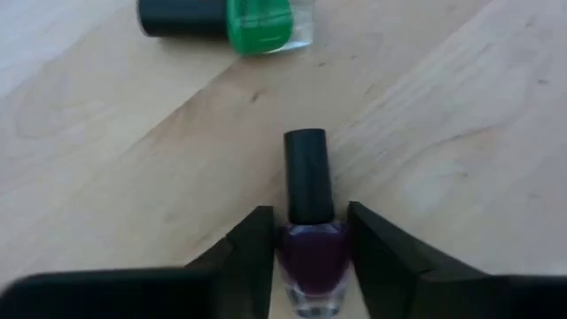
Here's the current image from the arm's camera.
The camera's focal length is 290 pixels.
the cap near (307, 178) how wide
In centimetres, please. 1.3 cm
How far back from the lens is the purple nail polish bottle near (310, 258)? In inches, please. 3.2 in
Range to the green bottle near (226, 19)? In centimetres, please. 8.7 cm
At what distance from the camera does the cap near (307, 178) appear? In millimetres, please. 86 mm
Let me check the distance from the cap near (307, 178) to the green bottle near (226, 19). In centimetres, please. 5.5 cm
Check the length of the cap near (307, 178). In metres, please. 0.028 m
